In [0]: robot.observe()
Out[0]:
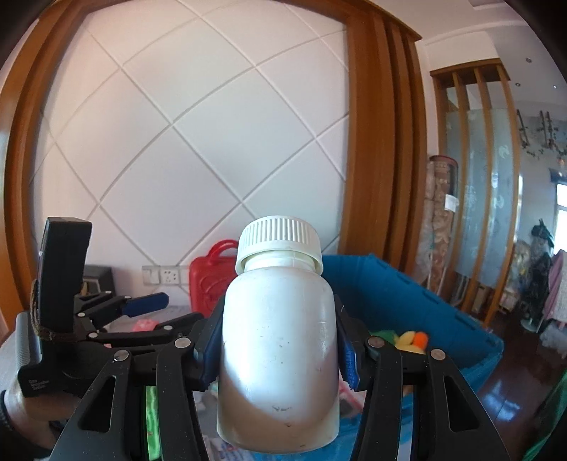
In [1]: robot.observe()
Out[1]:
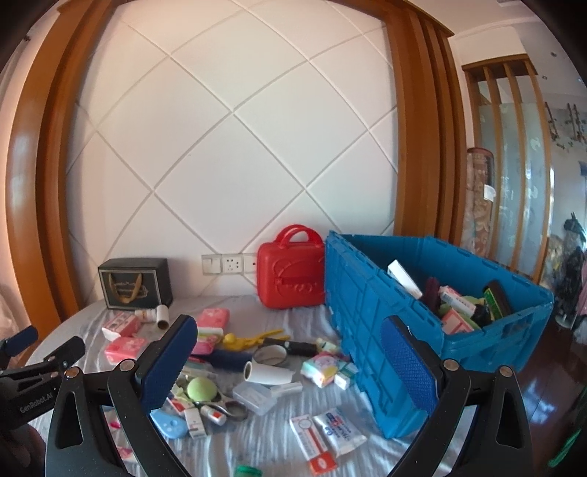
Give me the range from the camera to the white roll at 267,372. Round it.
Estimated at 44 centimeters.
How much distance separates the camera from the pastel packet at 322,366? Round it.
About 48 centimeters.
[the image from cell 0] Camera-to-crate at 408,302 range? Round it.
Around 47 centimeters.
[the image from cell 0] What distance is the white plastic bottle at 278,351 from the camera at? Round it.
It's about 8 centimeters away.
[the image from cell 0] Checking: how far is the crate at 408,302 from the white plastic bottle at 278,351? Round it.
~53 centimeters
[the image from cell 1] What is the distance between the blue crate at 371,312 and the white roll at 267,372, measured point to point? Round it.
Roughly 26 centimeters in a straight line.
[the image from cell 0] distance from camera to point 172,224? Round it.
The depth is 76 centimeters.
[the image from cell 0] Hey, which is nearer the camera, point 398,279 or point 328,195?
Looks like point 398,279.
